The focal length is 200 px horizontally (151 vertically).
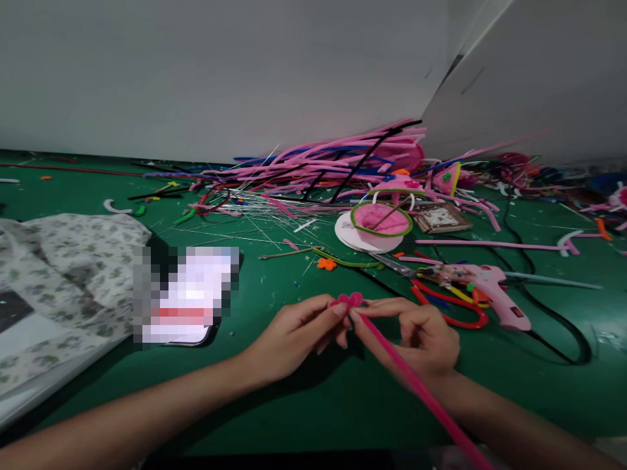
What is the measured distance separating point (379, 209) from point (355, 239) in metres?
0.083

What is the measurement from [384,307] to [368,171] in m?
0.438

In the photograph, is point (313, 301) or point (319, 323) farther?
point (313, 301)

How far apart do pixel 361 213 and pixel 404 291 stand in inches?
6.77

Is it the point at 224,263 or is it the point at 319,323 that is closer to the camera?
the point at 319,323

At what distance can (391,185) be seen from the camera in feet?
1.219

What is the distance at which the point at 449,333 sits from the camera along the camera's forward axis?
15.8 cm

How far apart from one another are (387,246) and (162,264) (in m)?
0.346

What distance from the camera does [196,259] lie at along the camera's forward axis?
1.081ft

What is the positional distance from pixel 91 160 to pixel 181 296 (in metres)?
0.494

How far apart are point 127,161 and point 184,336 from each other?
1.784 ft

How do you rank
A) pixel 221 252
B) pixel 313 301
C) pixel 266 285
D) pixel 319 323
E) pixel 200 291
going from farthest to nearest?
pixel 221 252, pixel 200 291, pixel 266 285, pixel 313 301, pixel 319 323

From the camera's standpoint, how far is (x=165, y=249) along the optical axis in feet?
0.983

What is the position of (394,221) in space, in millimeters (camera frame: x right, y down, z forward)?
(138, -30, 346)

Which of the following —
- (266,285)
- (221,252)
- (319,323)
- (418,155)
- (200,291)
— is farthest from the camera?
(418,155)

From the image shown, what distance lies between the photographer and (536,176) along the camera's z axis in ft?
1.928

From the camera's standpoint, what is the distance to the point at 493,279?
281mm

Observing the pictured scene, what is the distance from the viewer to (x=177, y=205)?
1.264 ft

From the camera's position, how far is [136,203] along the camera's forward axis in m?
0.375

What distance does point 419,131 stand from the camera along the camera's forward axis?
0.402m

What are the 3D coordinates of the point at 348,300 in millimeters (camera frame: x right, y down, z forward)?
(36, 90, 208)

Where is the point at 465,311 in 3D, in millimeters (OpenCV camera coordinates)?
(206, 137, 275)

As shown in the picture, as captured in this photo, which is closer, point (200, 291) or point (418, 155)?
point (200, 291)
